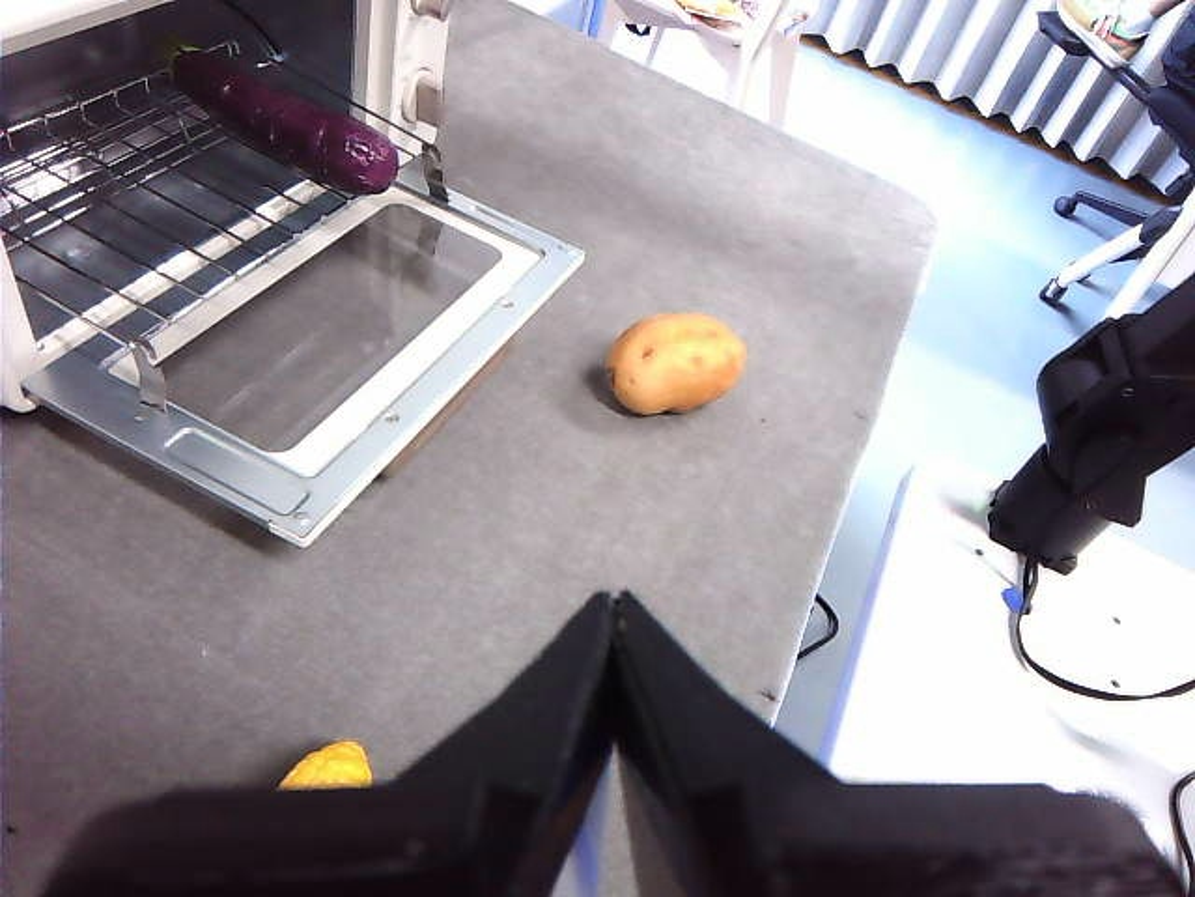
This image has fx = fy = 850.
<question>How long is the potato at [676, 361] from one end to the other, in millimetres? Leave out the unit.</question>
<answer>90</answer>
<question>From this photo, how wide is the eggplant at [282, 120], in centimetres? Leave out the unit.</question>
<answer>3.9</answer>
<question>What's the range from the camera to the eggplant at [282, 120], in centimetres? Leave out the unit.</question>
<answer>46.6</answer>
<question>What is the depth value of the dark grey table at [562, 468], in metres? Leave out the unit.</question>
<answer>0.506</answer>
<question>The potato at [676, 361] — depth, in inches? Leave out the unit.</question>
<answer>20.5</answer>
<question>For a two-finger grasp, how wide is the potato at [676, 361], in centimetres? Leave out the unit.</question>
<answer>6.1</answer>
